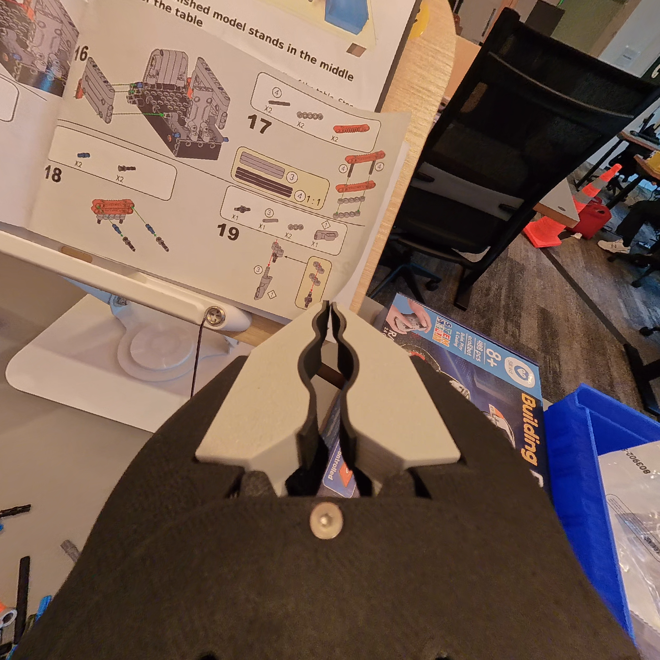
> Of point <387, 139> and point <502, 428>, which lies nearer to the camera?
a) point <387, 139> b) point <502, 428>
a
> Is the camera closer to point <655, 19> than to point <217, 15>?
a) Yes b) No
b
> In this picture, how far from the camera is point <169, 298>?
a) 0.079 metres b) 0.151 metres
b
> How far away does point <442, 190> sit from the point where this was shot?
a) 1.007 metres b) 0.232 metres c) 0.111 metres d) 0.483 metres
a
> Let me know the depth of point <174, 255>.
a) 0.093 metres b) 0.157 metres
b
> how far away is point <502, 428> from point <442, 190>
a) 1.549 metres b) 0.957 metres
b
